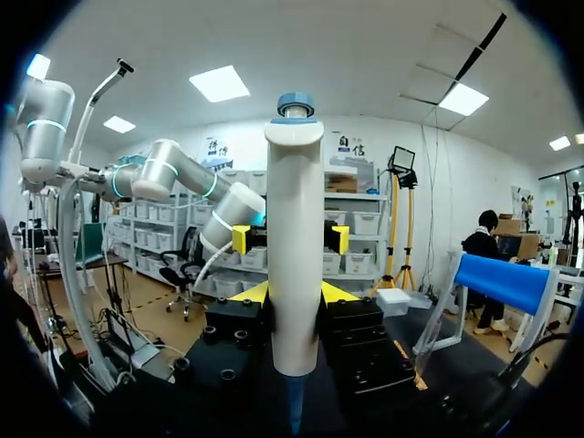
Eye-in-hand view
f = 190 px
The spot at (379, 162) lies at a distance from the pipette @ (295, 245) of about 2.66 meters.
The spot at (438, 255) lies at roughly 2.16 meters from the camera.
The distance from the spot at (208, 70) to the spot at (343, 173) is 1.95 meters.
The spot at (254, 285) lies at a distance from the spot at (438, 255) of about 2.52 meters.
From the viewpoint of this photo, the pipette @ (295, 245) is 0.08 meters away.
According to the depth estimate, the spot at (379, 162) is 2.38 meters from the camera.
